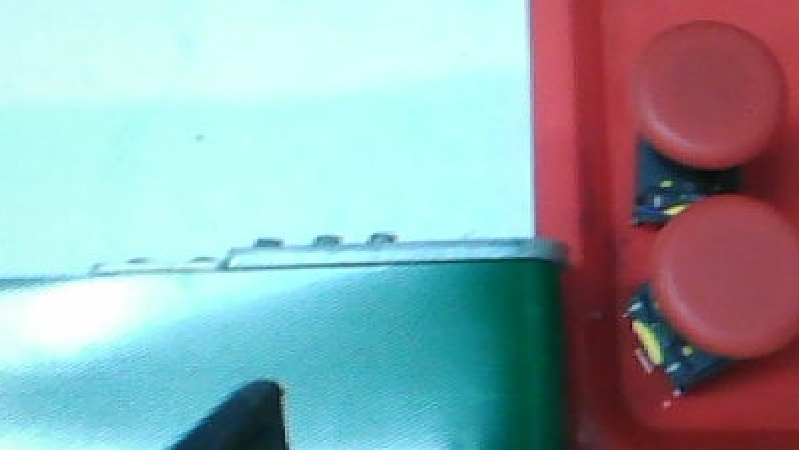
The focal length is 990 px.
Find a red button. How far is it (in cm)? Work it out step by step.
Location: (733, 280)
Endpoints: (733, 195), (733, 356)
Span in pixels = 356 − 195 = 161 px
Real span ≈ 3.7 cm
Distance = focal length × real span / span in pixels = 990 × 3.7 / 161 = 22.8 cm
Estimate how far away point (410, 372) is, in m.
0.23
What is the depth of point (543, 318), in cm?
23.5
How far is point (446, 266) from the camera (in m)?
0.24
